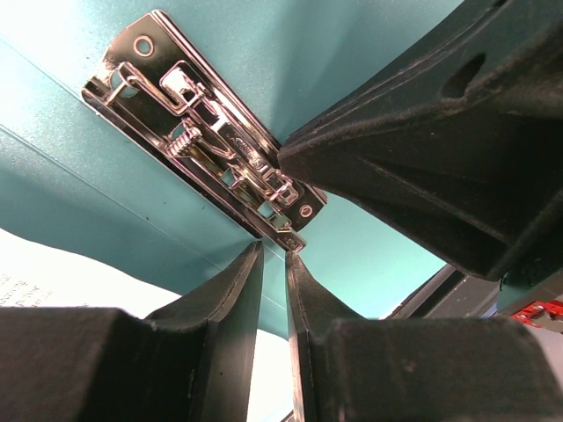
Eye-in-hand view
* **required jaw opening for the metal clip:** 0.036 meters
* **depth to the metal clip:** 0.113 meters
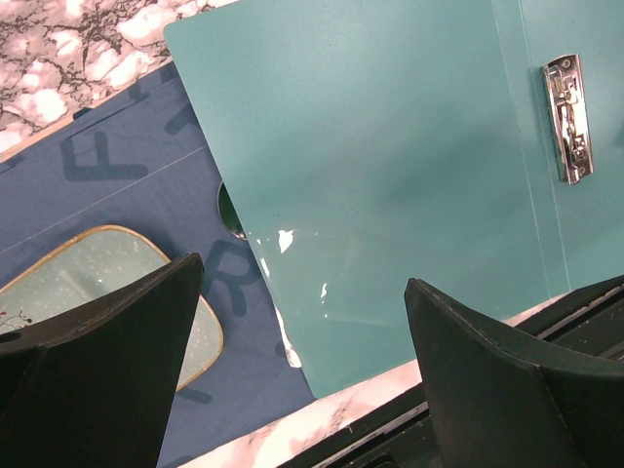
* **depth to the metal clip:** 0.296 meters
